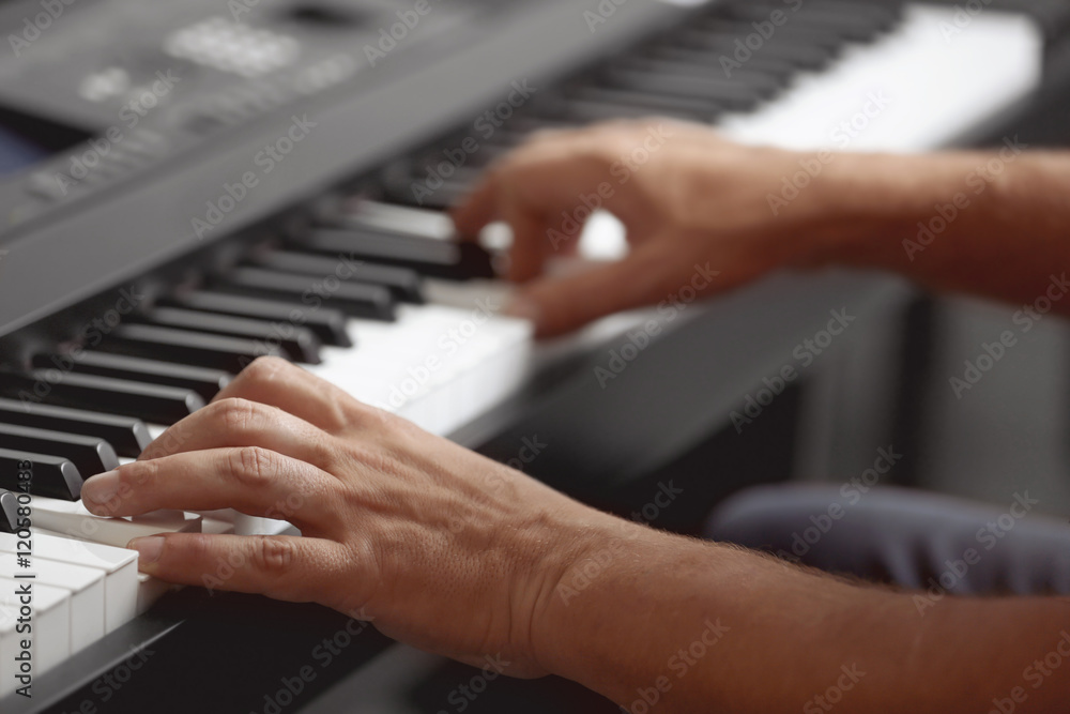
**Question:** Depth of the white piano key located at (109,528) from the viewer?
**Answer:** approximately 65.2 centimetres

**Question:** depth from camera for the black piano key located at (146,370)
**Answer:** approximately 75.6 centimetres

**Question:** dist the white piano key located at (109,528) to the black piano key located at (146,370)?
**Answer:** approximately 11.7 centimetres

